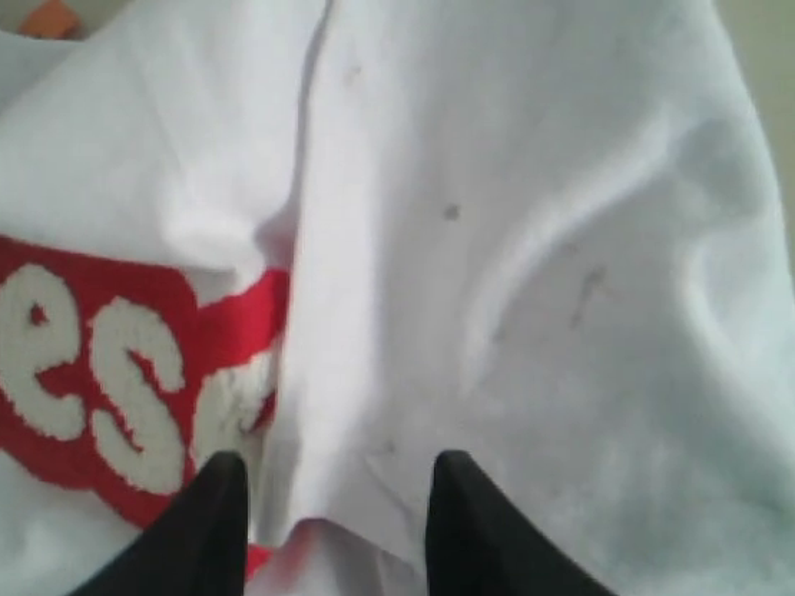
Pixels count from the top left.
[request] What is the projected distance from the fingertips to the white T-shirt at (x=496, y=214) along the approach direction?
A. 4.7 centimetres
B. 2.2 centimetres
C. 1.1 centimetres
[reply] A
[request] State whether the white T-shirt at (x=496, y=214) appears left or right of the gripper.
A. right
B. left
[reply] A
